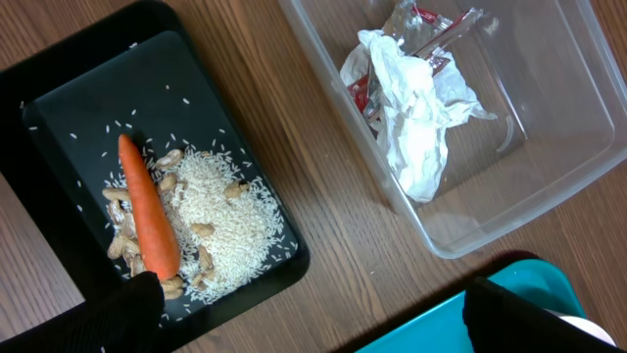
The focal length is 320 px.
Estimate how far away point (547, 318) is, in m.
0.07
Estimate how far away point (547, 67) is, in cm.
27.4
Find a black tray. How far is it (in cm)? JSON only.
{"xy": [96, 77], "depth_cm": 29.2}
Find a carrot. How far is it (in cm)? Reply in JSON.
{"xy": [158, 241], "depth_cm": 28.1}
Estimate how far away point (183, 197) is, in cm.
29.9
